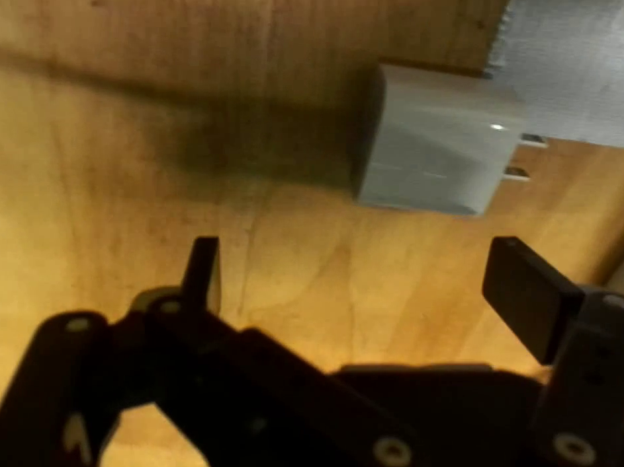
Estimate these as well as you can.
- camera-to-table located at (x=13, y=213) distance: 0.19 m
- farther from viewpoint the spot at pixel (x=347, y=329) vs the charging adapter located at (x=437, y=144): the spot at pixel (x=347, y=329)
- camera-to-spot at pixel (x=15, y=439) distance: 0.07 m
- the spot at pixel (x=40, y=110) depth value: 0.17 m
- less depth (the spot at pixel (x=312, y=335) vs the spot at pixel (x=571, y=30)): the spot at pixel (x=571, y=30)
